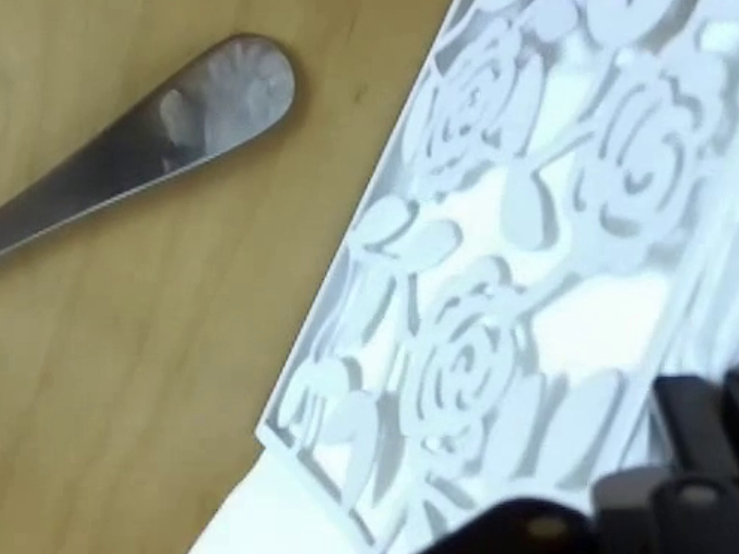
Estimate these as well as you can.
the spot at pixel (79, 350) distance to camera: 0.296 m
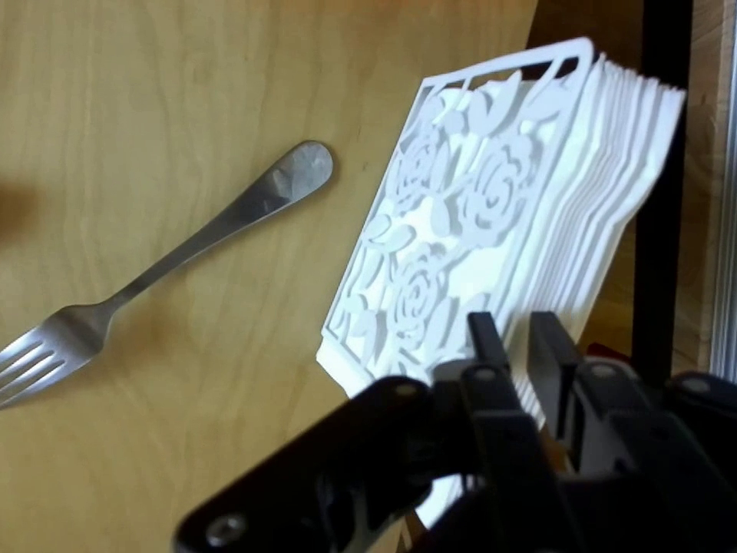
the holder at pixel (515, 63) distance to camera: 0.210 m
